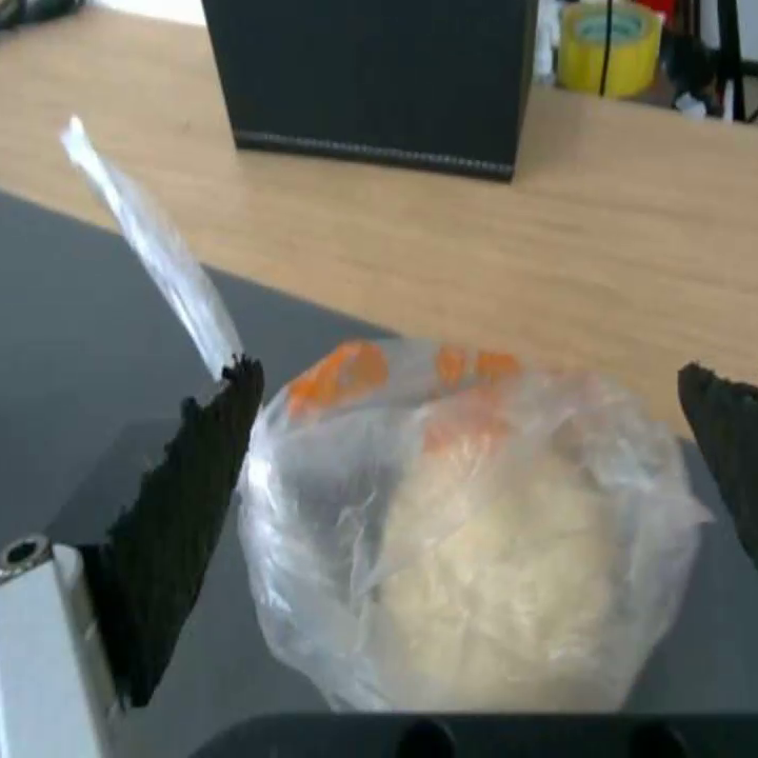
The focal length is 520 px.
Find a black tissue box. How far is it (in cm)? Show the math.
Pixel: (405, 82)
Edges: (223, 90), (527, 90)
Size in the image = 527 − 223 = 304 px
Actual size ≈ 20.4 cm
Depth = focal length × actual size ÷ size in the image = 520 × 20.4 ÷ 304 = 34.9 cm
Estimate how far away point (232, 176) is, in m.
0.336
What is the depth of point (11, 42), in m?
0.471
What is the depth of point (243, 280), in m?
0.276
